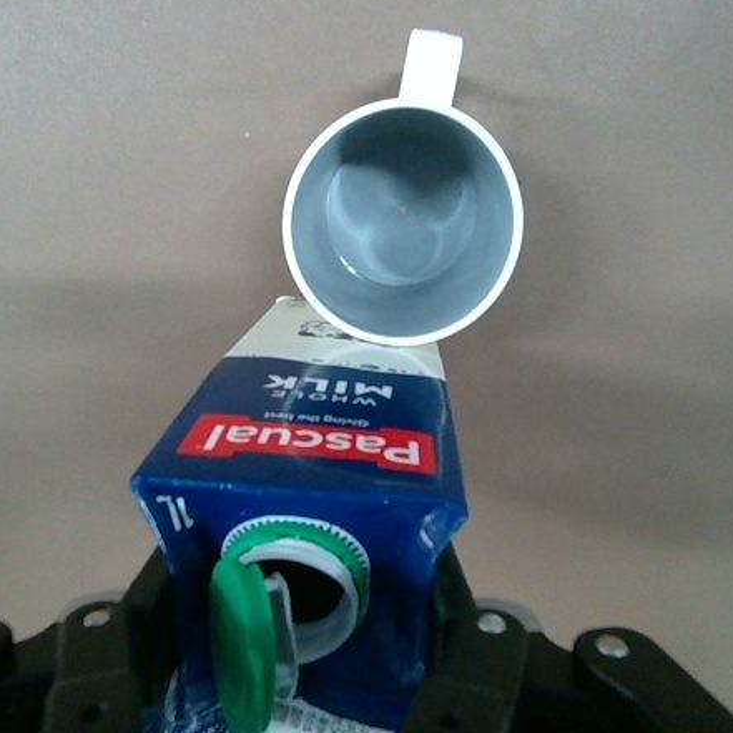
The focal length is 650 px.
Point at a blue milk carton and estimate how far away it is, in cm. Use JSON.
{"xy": [301, 499], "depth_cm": 12.3}
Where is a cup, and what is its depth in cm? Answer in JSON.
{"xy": [404, 218], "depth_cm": 31.0}
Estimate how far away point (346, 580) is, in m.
0.122
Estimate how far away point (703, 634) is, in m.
0.360
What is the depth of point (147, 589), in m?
0.127
